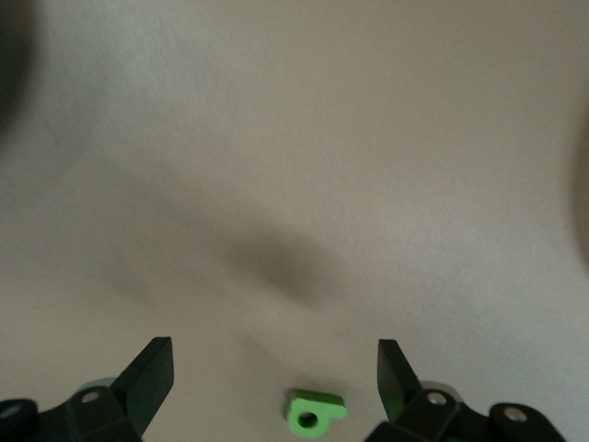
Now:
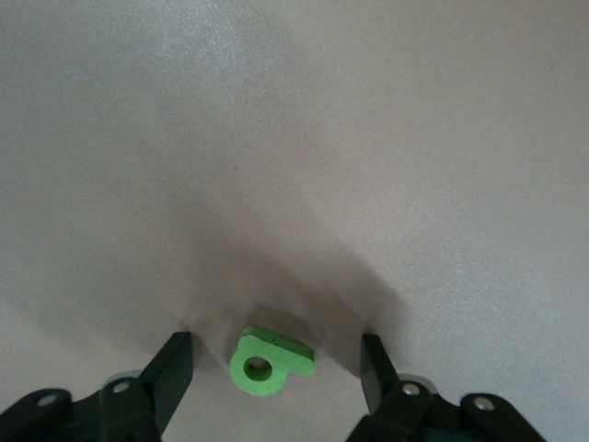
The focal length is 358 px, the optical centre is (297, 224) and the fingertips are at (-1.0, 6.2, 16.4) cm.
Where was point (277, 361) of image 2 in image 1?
[320, 412]
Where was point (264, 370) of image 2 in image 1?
[312, 420]
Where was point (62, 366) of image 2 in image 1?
out of view
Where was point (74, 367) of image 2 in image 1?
out of view
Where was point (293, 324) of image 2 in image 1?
[325, 383]
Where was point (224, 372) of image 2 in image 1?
[283, 426]
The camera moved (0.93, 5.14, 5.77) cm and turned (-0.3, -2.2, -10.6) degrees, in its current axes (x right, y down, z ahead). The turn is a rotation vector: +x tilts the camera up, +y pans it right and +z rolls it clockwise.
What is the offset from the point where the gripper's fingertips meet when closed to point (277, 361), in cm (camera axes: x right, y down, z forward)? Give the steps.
Same point in image 1: (320, 412)
Lens distortion: small
Without the rotation = (320, 412) rotated by (0.3, 2.2, 10.6) degrees = (299, 412)
Disparity in y = 412 - 361 = 51 px
Pixels from centre = 412 - 224 = 188 px
Depth = (focal length · move down - pixels from centre · move ahead) / disparity = (358 · 5.14 - 188 · 5.77) / 51 = (1840.12 - 1084.76) / 51 = 755.36 / 51 = 14.8 cm
Right of the camera = (x - centre x) · depth / focal length = (277 - 297) · 14.8 / 358 = -0.8 cm
Down from the camera = (y - centre y) · depth / focal length = (361 - 224) · 14.8 / 358 = 5.7 cm
From the fingertips = (right, down, depth) - fingertips = (-0.8, 5.7, 14.8) - (-1.0, 6.2, 16.4) = (0.2, -0.5, -1.6) cm
Between the fingers? yes
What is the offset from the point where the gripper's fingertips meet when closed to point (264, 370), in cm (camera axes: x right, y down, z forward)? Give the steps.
Same point in image 1: (312, 420)
Lens distortion: small
Without the rotation = (312, 420) rotated by (0.3, 2.2, 10.6) degrees = (290, 418)
Disparity in y = 418 - 370 = 48 px
Pixels from centre = 418 - 224 = 194 px
Depth = (focal length · move down - pixels from centre · move ahead) / disparity = (358 · 5.14 - 194 · 5.77) / 48 = (1840.12 - 1119.38) / 48 = 720.74 / 48 = 15.0 cm
Right of the camera = (x - centre x) · depth / focal length = (264 - 297) · 15.0 / 358 = -1.4 cm
Down from the camera = (y - centre y) · depth / focal length = (370 - 224) · 15.0 / 358 = 6.1 cm
From the fingertips = (right, down, depth) - fingertips = (-1.4, 6.1, 15.0) - (-1.0, 6.2, 16.4) = (-0.4, -0.1, -1.4) cm
Between the fingers? yes
